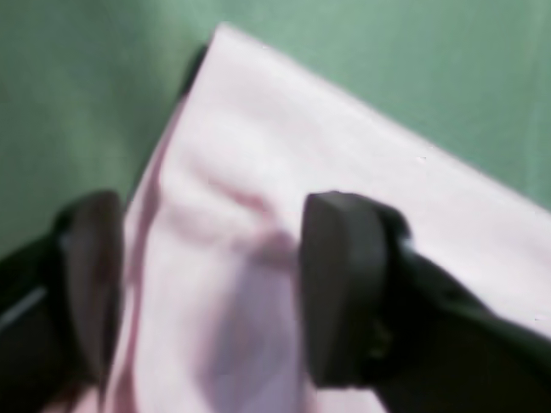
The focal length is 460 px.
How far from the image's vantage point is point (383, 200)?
0.512 ft

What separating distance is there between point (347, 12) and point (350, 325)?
126mm

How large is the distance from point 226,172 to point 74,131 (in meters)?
0.043

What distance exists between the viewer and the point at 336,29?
170 mm

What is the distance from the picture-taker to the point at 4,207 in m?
0.108

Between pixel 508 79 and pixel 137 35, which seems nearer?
pixel 137 35

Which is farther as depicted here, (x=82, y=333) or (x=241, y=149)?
(x=241, y=149)

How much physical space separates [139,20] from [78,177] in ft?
0.174

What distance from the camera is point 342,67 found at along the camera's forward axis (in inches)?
6.54

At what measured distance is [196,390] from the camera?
113 mm

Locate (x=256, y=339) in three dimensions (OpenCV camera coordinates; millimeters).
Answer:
(-5, 36, 123)

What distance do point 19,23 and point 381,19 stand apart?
0.123 meters

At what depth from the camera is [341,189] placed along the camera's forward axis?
0.493ft

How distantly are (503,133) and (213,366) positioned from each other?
14.2 centimetres

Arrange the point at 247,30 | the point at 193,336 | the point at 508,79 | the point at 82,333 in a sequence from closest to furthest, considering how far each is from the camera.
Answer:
the point at 82,333 → the point at 193,336 → the point at 247,30 → the point at 508,79

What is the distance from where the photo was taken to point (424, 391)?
3.09 inches

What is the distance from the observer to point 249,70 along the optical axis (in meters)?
0.150

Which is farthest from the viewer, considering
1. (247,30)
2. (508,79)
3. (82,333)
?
(508,79)

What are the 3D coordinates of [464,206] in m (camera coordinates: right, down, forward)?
(0.064, 0.000, 0.170)

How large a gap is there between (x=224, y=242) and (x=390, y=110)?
0.261 ft

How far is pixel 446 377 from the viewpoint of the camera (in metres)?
0.074

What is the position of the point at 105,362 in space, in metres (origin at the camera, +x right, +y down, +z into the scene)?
(-0.038, 0.035, 0.096)

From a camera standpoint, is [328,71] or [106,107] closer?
[106,107]
